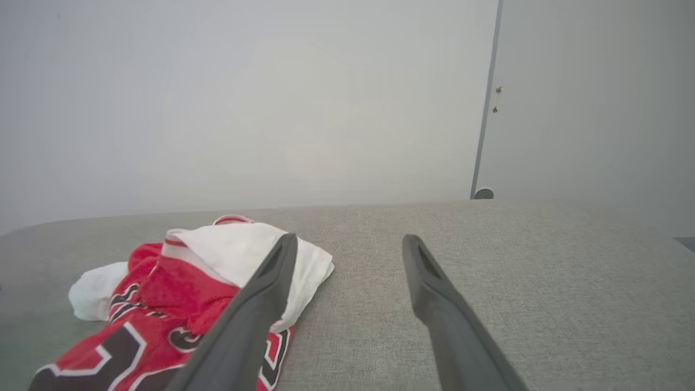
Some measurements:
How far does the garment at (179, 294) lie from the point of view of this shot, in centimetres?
18.1 centimetres

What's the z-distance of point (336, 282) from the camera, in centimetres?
25.4 centimetres

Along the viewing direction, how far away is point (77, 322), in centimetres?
23.9 centimetres

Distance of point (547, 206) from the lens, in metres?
0.364 metres

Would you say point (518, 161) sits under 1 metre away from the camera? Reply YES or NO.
YES

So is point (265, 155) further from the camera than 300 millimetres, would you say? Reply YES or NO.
YES

